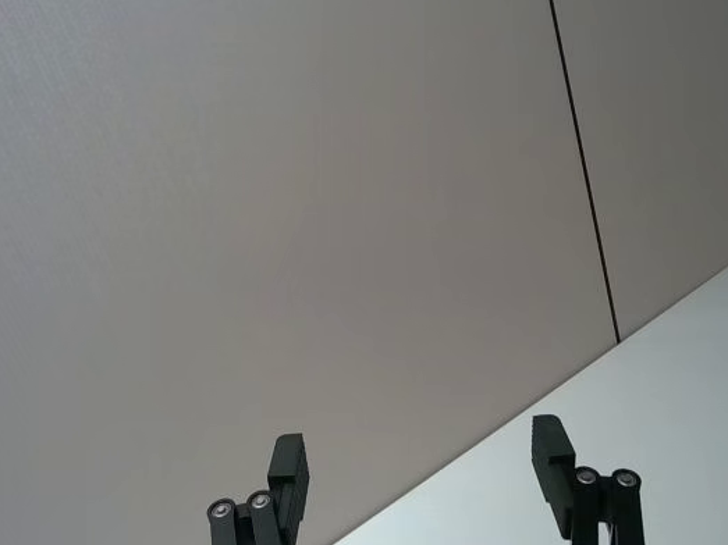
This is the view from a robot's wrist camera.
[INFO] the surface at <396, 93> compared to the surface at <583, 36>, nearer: the surface at <396, 93>
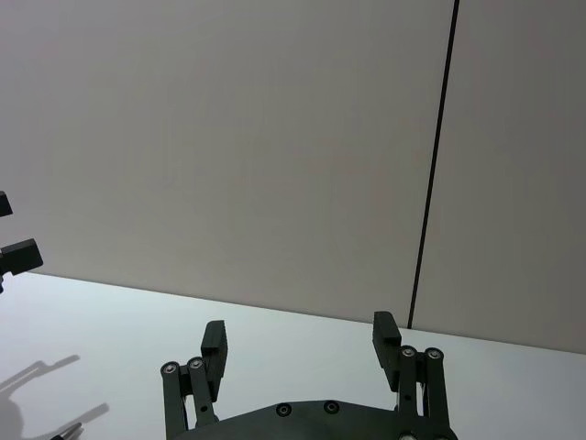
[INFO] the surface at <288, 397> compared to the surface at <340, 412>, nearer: the surface at <340, 412>
